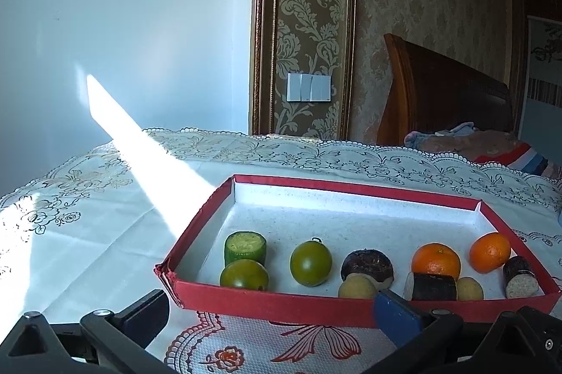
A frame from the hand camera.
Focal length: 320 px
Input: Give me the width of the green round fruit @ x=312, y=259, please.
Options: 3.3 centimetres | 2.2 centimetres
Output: 3.3 centimetres
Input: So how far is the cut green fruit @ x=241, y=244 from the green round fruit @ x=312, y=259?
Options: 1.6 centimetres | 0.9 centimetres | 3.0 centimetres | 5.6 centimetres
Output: 5.6 centimetres
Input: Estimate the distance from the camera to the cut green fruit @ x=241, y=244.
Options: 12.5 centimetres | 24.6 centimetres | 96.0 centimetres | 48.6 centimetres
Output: 24.6 centimetres
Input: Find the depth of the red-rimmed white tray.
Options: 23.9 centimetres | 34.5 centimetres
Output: 34.5 centimetres
